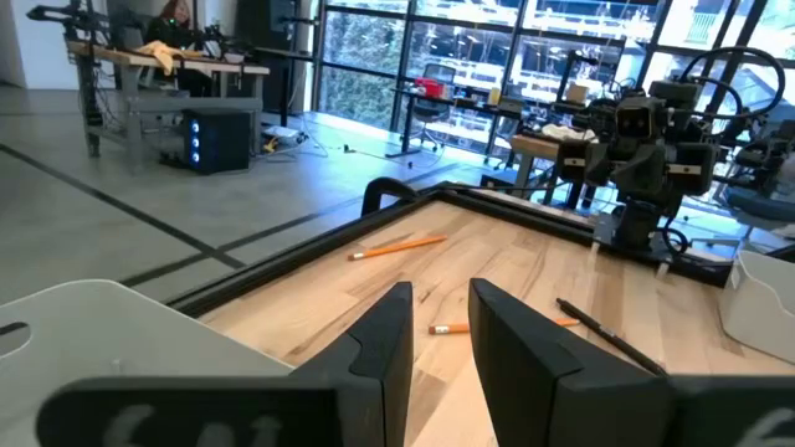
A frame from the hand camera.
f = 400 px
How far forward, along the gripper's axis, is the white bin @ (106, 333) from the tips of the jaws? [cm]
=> around 13.1 centimetres
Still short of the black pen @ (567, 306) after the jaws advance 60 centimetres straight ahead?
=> nope
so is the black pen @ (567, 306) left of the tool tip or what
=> nope
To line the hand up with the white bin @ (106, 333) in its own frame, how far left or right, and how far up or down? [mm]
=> left 210 millimetres / down 103 millimetres
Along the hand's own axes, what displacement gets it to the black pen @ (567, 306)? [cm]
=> right 18.9 centimetres / down 20.0 centimetres / forward 32.9 centimetres
